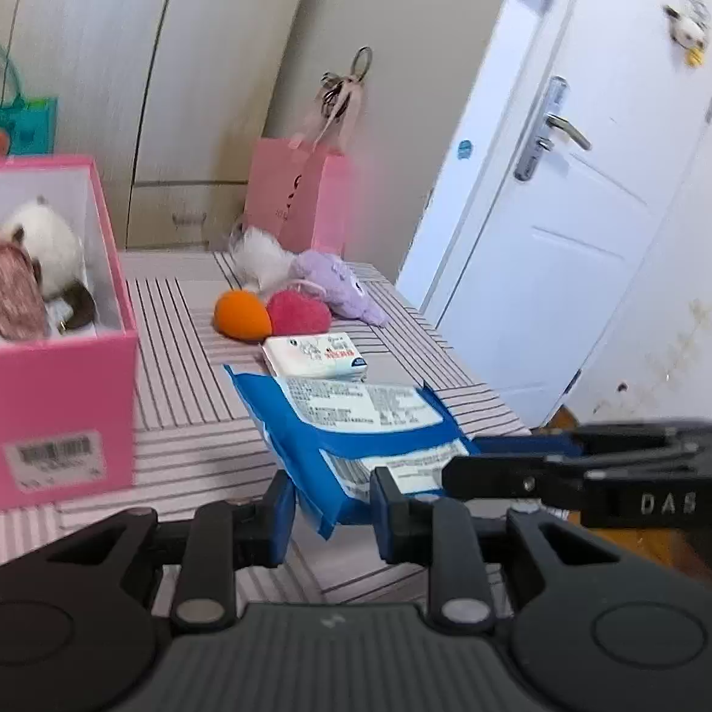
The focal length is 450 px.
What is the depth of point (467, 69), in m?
0.588
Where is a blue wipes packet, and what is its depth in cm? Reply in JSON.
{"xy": [330, 430], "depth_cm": 17.9}
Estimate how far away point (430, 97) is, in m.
0.666
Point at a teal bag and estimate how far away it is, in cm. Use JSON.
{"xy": [27, 121], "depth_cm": 59.9}
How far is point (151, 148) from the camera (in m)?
0.972
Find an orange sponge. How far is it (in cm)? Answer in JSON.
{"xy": [242, 318], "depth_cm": 36.5}
